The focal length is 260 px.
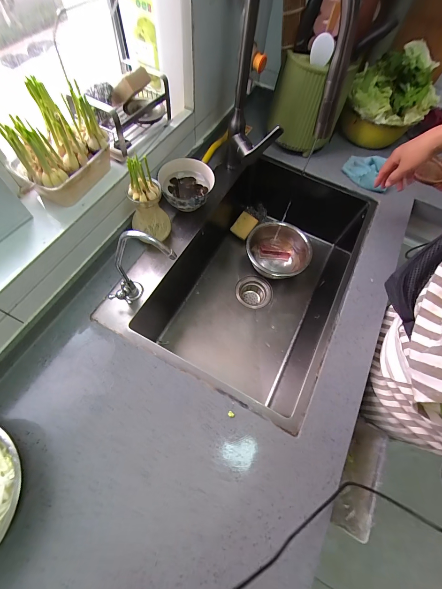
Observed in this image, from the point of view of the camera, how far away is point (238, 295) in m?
0.797

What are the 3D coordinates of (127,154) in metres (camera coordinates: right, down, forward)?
(-0.184, -0.276, 0.517)

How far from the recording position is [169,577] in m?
0.361

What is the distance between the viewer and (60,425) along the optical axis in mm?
432

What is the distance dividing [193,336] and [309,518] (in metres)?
0.427

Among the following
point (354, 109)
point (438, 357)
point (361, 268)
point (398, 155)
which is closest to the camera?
point (438, 357)

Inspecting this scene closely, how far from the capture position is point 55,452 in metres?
0.414

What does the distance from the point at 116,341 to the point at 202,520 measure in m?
0.320

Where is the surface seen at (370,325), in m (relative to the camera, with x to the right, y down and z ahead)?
(0.311, 0.065, 0.545)

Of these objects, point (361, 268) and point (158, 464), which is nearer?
point (158, 464)

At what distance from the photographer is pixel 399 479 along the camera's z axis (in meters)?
0.950

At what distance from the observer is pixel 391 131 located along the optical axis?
748mm

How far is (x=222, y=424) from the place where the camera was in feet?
1.479

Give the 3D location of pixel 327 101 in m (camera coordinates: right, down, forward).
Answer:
(0.174, -0.314, 0.426)

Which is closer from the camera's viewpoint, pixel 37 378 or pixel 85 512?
pixel 85 512

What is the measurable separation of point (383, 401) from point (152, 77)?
0.759 meters

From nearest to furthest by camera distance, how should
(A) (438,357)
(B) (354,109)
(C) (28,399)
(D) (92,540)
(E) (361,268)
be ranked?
(A) (438,357)
(D) (92,540)
(C) (28,399)
(E) (361,268)
(B) (354,109)

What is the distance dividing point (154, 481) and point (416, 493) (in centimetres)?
102.2

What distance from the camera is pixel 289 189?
2.923 feet

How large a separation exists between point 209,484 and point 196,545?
0.244ft

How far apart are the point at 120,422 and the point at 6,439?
0.155 meters

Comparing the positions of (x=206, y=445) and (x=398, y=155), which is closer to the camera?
(x=206, y=445)

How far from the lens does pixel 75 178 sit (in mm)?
448
